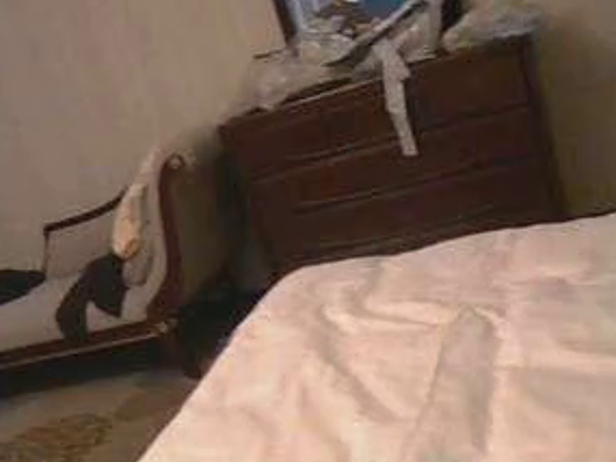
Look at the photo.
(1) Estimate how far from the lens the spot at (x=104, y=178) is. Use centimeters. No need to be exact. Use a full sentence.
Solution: Relative to the camera, the spot at (x=104, y=178) sits at a depth of 406 centimeters.
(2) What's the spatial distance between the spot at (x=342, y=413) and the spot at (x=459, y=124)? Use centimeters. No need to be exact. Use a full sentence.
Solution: A string stretched from the spot at (x=342, y=413) to the spot at (x=459, y=124) would measure 214 centimeters.
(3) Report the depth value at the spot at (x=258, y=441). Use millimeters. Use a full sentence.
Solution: The spot at (x=258, y=441) is at a depth of 1071 millimeters.
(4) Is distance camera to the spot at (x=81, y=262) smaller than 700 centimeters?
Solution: yes
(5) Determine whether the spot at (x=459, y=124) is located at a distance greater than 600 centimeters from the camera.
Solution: no
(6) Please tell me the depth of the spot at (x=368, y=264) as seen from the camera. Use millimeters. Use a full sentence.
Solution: The depth of the spot at (x=368, y=264) is 1731 millimeters.
